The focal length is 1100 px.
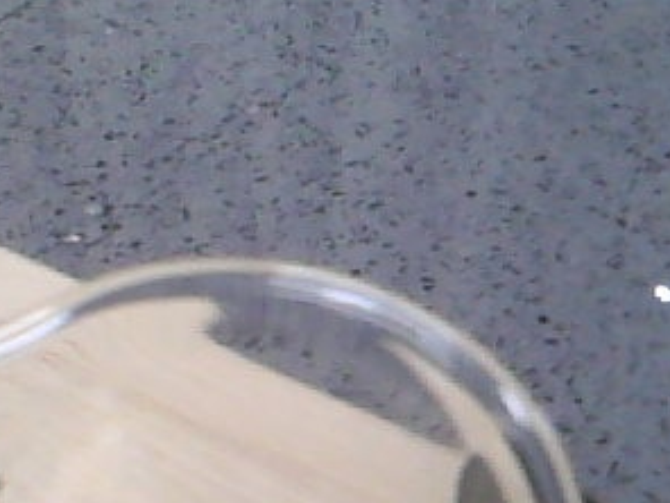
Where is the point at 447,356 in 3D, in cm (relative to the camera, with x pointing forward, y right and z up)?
(17.8, 1.8, -1.7)

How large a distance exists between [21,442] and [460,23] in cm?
20.7

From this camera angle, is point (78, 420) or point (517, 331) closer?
point (78, 420)

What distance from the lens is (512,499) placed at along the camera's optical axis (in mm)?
107

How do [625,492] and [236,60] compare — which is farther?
[236,60]

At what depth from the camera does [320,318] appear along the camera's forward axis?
9.9 cm

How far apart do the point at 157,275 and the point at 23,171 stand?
14.6cm

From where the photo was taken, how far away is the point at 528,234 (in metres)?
0.22

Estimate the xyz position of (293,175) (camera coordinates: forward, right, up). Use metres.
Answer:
(0.234, -0.009, 0.016)

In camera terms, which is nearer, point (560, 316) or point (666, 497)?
point (666, 497)

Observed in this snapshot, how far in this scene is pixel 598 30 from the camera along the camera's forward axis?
286 millimetres

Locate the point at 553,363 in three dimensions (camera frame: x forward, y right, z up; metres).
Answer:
(0.195, 0.037, -0.019)

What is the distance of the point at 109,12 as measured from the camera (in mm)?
286

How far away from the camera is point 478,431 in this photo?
13.5cm

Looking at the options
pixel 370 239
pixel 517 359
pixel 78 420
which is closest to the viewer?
pixel 78 420

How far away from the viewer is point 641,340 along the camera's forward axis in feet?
0.66

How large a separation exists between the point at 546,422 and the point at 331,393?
3.9 centimetres

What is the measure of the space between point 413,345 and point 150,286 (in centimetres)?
2.7

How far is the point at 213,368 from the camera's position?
0.16 metres

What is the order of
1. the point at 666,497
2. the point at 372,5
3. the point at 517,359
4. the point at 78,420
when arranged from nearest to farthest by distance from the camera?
the point at 78,420 → the point at 666,497 → the point at 517,359 → the point at 372,5

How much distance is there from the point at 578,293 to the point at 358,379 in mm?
62

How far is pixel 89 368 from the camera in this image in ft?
0.32

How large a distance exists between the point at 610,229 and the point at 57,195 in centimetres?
11.1
